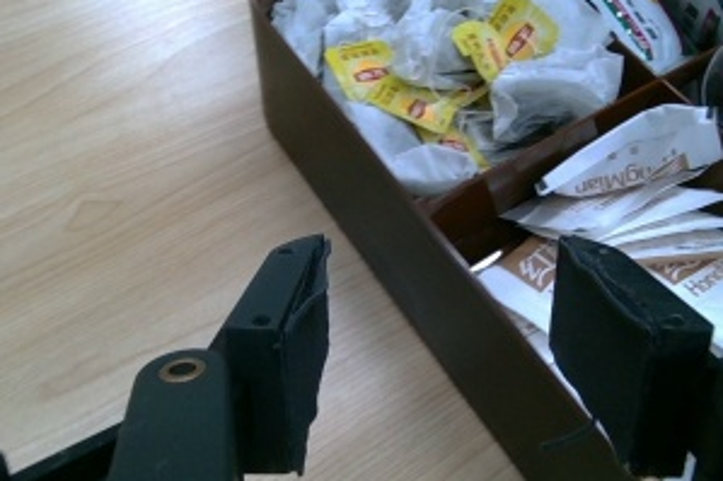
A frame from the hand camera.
Q: If the white paper sachet located at [666, 143] were slid sideways to the nearer side edge of the photo, which edge would it reach, left or right?
[A] left
[B] right
A: [B] right
Q: Which image half, right or left, should the arm drop a lid in so it shares a side with the white paper sachet located at [666, 143]?
[A] right
[B] left
A: [A] right
